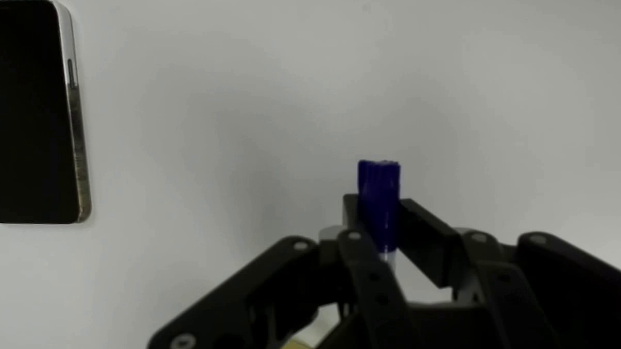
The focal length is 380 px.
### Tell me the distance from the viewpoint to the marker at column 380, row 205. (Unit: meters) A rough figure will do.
0.16 m from the camera.

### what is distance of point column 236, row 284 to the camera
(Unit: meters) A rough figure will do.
0.10 m or so.

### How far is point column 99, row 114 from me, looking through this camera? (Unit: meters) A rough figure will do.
0.26 m.

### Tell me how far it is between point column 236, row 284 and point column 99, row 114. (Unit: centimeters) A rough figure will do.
21 cm or so.

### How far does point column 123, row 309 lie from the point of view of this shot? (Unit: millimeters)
The depth is 279 mm.

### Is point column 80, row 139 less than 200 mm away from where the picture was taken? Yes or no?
No.

